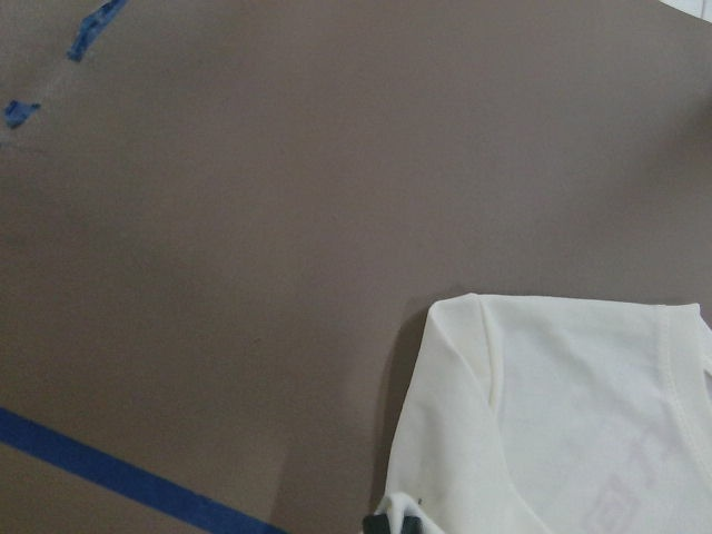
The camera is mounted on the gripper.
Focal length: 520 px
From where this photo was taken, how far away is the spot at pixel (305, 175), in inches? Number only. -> 9.7
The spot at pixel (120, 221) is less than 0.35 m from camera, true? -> yes
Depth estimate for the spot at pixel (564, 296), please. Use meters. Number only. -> 0.262
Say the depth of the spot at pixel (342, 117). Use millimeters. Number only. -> 262
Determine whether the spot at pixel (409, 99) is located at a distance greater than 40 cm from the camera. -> no
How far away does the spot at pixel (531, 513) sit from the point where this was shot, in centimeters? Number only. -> 21.9
